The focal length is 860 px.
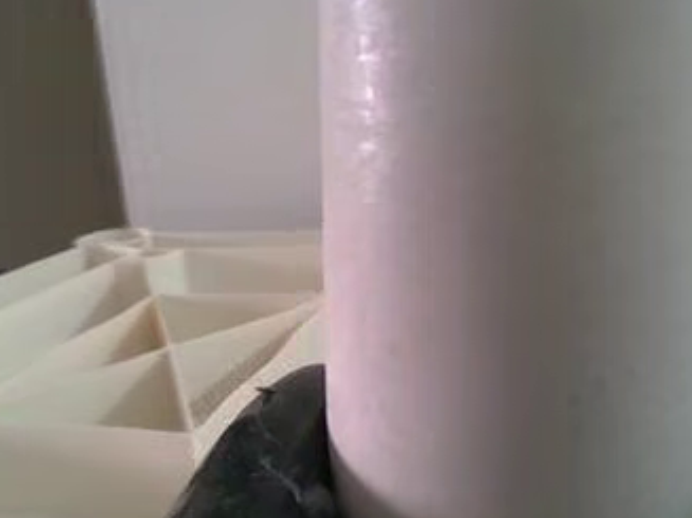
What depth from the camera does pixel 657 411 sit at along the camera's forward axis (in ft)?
0.195

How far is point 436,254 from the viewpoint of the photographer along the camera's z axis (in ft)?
0.200

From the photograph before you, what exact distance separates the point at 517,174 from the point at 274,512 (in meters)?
0.031

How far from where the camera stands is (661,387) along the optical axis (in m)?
0.059

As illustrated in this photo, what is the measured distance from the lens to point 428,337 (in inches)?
2.44

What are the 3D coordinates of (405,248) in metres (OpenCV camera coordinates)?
(0.004, -0.001, 0.063)

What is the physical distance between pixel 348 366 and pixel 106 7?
68.0 cm

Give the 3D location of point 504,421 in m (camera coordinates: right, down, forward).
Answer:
(0.011, 0.012, 0.060)

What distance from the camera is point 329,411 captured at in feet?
0.244

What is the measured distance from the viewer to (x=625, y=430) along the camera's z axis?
0.059 m

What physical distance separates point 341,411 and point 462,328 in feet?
0.049

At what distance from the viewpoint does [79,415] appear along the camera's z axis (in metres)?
0.328

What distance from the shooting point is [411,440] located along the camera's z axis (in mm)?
64

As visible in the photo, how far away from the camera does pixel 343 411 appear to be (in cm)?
7.0

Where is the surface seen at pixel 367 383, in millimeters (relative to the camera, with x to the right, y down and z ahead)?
(2, 10, 67)

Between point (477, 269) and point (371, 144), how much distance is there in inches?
0.49
